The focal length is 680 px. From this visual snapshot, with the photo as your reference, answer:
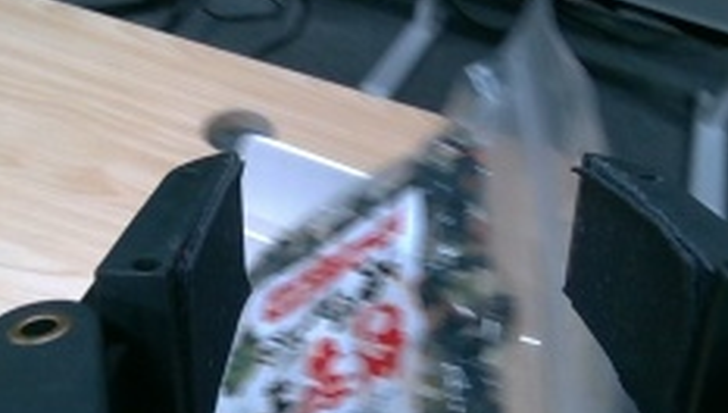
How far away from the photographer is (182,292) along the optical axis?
7.2 cm

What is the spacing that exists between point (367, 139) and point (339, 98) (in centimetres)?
4.9

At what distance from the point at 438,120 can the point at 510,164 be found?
291 mm

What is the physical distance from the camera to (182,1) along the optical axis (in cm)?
170.8

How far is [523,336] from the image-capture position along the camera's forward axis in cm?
18.1

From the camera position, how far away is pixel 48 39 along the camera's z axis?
525 millimetres

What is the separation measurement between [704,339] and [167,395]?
58 millimetres

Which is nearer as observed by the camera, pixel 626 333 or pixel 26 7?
pixel 626 333

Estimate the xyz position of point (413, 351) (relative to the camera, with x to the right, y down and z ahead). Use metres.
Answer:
(0.014, 0.042, 0.199)

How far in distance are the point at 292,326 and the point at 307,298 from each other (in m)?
0.012

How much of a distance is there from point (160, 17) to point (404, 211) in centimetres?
156.5

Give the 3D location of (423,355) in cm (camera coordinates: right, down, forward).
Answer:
(1.7, 4.2, 19.6)

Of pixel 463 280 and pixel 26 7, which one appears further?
pixel 26 7

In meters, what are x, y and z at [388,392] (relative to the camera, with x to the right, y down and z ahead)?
(0.007, 0.053, 0.196)

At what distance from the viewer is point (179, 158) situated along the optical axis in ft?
1.480

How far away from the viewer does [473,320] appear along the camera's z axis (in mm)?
193

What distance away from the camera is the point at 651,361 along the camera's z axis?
0.082 metres

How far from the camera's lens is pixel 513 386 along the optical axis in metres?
0.173

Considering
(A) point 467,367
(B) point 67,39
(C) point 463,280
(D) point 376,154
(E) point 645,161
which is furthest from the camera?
(E) point 645,161

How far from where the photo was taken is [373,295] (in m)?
0.224

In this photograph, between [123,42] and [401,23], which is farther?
[401,23]

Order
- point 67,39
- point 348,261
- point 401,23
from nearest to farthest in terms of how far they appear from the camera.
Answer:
point 348,261, point 67,39, point 401,23
